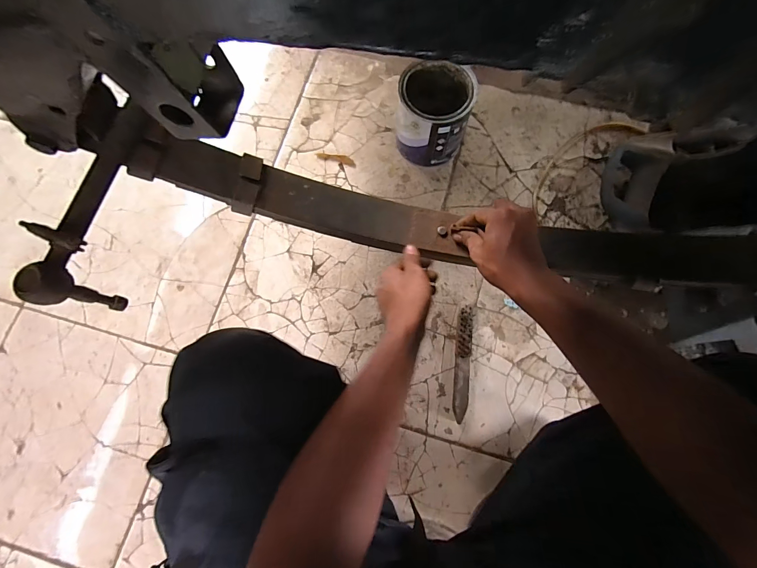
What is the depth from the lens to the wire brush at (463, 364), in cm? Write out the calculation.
Edge pixels: (466, 306), (458, 424)
Actual span parallel to the image plane ≈ 23.7 cm
Apparent span = √((466 − 458)² + (424 − 306)²) = 118 px
Focal length ≈ 340 px
Distance = focal length × actual span / apparent span = 340 × 23.7 / 118 = 68.3 cm
